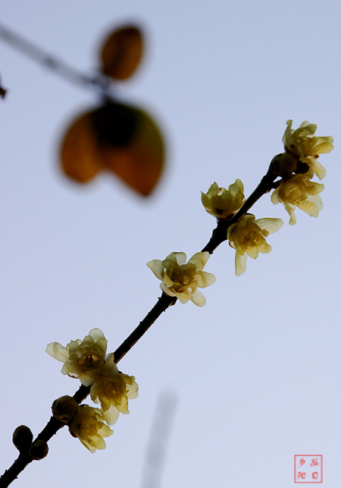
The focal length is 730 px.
<question>Width across the yellow flower located at [183, 276], please.
A. 2.5 cm
B. 4.1 cm
C. 1.5 cm</question>
<answer>A</answer>
